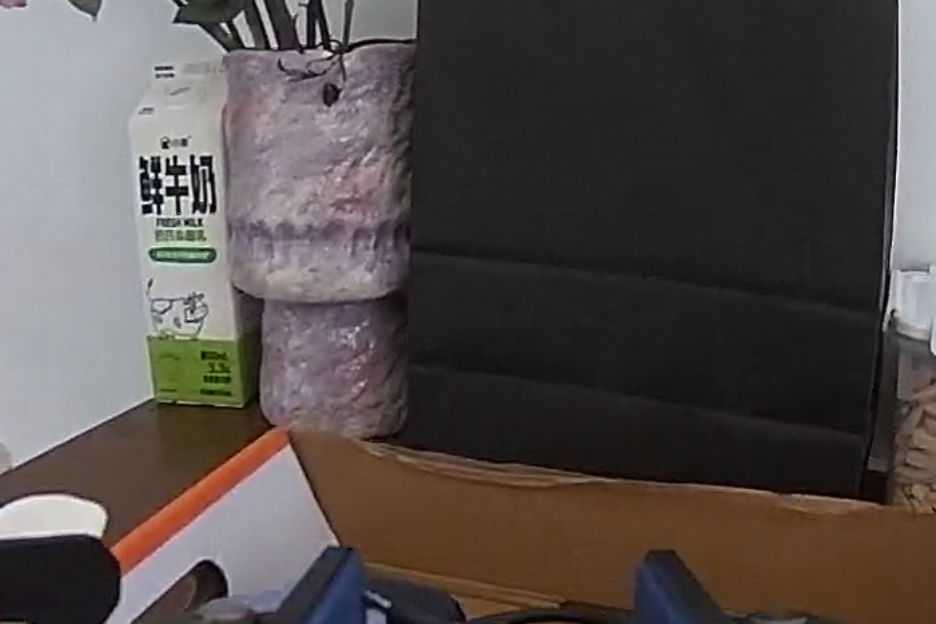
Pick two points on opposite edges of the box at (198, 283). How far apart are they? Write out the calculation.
Physical span: about 23.4 cm
Edge pixels: (179, 65), (210, 404)
Span in pixels = sqrt((210 - 179)^2 + (404 - 65)^2) = 340 px
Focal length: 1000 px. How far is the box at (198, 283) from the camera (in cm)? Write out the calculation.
Distance from the camera = focal length * physical span / span in pixels = 1000 * 23.4 / 340 = 68.8 cm
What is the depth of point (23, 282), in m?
0.88
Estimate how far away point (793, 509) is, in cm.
38.3
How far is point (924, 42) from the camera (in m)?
0.50
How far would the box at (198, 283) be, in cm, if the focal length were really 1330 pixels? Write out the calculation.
Distance from the camera = focal length * physical span / span in pixels = 1330 * 23.4 / 340 = 91.5 cm
